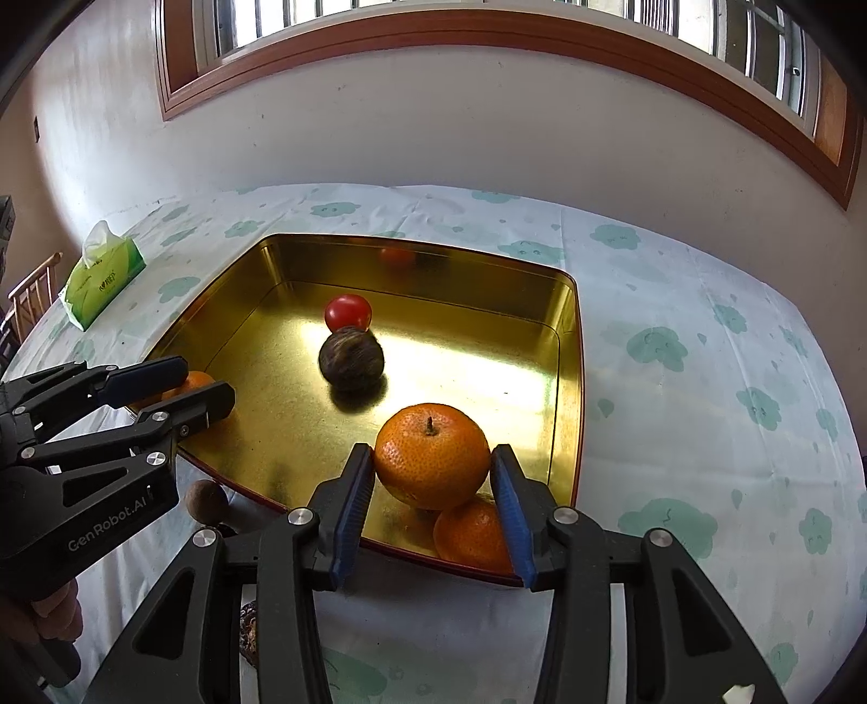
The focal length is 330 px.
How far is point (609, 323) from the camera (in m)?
0.23
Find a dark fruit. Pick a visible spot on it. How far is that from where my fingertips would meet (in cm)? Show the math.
Where the fingertips would meet: pixel (434, 460), depth ≈ 12.9 cm
Dark fruit: pixel (350, 355), depth ≈ 18.1 cm
Ahead = object depth - fingertip depth = 18.1 - 12.9 = 5.2 cm
Right of the fingertips ≈ -4.6 cm
Down from the fingertips ≈ -4.4 cm
Straight-line distance = √(ahead² + right² + down²) = √(5.2² + (-4.6)² + (-4.4)²) = 8.2 cm
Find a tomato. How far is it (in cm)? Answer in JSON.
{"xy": [347, 309], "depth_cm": 20.5}
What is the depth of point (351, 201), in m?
0.38
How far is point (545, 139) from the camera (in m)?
0.40
